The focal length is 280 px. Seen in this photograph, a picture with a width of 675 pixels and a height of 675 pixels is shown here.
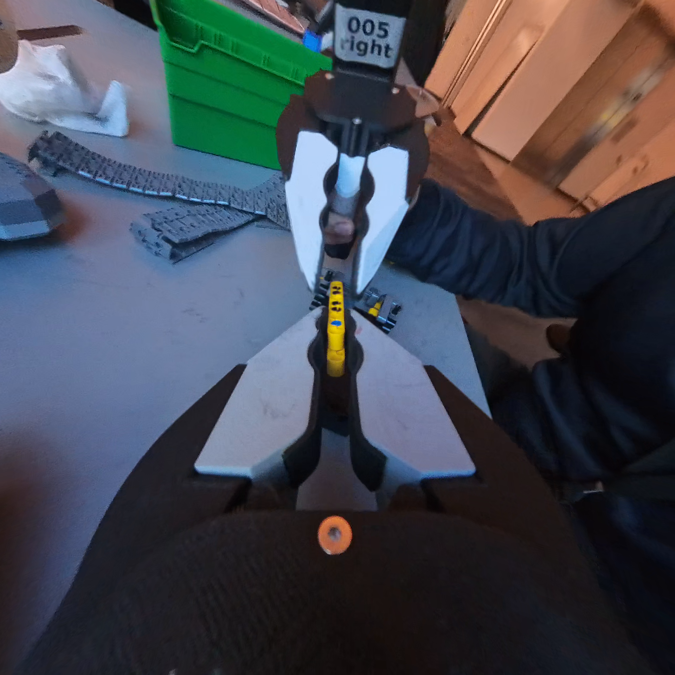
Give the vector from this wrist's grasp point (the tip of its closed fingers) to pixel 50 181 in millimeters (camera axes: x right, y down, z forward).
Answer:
(-234, -112, 78)

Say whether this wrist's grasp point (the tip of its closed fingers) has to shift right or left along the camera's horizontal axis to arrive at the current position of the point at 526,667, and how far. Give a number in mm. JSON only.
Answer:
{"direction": "right", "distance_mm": 25}

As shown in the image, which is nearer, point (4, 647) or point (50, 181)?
point (4, 647)

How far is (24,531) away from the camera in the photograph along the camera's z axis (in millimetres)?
120

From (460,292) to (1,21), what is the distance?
0.469 metres

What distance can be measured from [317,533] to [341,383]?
0.481 feet

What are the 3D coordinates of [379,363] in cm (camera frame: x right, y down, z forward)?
(1.4, 0.9, 9.5)

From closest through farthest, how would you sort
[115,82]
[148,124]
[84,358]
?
[84,358], [115,82], [148,124]

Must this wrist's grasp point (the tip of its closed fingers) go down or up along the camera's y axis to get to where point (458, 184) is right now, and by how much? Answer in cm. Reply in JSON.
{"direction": "up", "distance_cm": 177.0}

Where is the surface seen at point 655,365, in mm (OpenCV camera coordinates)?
(267, 23, 238)

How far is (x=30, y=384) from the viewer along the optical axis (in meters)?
0.150

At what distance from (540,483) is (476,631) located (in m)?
0.034

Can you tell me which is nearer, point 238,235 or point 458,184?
point 238,235

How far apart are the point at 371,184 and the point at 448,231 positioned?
18.7 centimetres

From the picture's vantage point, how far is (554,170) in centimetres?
488.2

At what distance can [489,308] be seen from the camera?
1860 mm

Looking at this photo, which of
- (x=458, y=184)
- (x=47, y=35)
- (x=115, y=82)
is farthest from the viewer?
(x=458, y=184)

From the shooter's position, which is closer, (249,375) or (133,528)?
(133,528)

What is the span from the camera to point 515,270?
1.210ft

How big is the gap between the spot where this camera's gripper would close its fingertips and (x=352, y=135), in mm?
116

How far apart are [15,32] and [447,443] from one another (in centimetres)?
40.1

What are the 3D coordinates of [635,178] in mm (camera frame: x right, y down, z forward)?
(4214, -2247, 4001)

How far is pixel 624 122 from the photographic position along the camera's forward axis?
4.274 m

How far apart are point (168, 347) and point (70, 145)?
0.700ft

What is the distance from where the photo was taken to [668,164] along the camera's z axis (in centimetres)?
361.2

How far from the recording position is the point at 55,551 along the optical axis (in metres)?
0.120

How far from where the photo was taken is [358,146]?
0.184 meters
